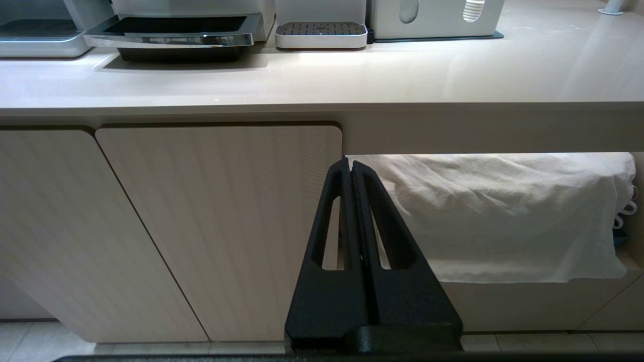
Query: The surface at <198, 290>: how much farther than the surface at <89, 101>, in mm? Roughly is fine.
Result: Close to 351 mm.
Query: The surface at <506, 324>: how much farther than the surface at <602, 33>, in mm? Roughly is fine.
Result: Close to 322 mm.
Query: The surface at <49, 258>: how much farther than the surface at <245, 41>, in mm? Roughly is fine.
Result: Close to 200 mm.
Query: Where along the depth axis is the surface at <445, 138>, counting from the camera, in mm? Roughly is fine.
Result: That's 550 mm.
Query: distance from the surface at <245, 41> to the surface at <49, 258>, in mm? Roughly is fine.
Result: Roughly 696 mm in a straight line.
